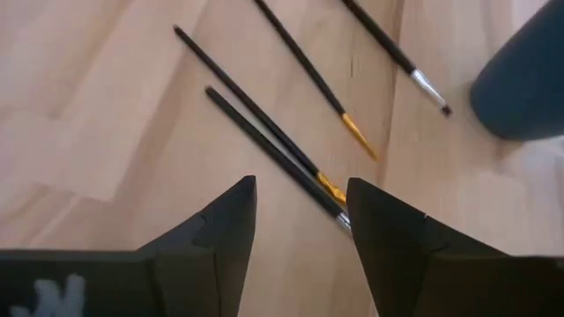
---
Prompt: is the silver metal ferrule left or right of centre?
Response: Right

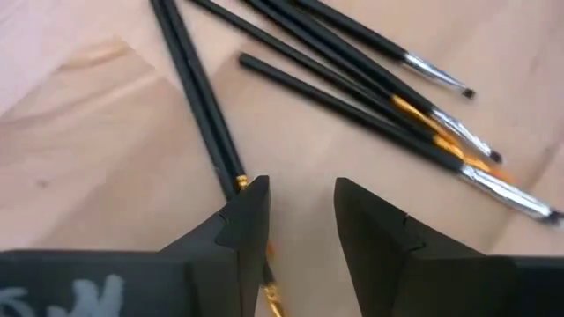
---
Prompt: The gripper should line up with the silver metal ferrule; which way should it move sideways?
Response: Right

